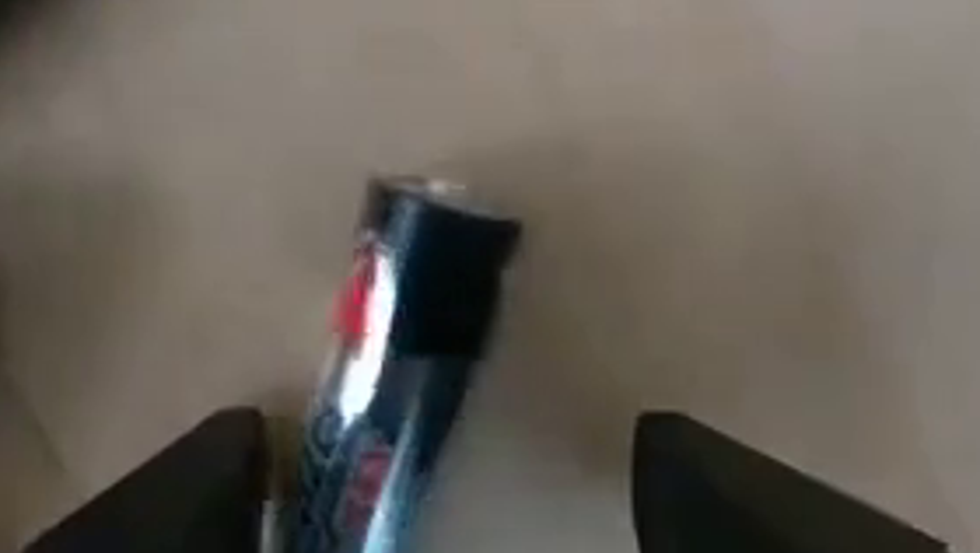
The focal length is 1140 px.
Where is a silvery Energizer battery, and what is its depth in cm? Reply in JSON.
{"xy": [435, 246], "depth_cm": 9.9}
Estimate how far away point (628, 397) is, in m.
0.12
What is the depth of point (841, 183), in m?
0.12
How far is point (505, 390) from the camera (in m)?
0.12
